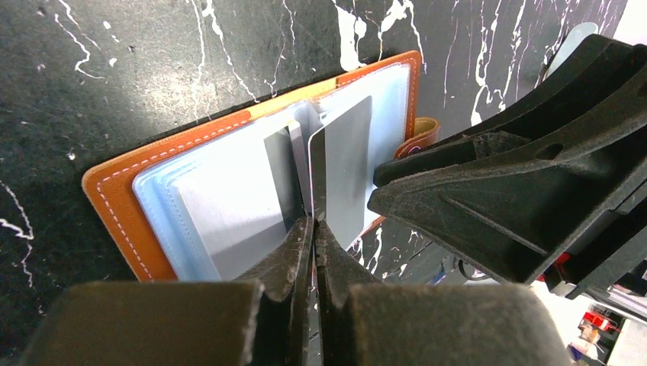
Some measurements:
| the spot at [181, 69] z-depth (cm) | 10.4 |
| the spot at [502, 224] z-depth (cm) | 14.3 |
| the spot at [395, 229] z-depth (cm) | 24.4 |
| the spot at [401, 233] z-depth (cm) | 25.3 |
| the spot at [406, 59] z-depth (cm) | 16.8 |
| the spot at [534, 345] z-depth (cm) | 3.0 |
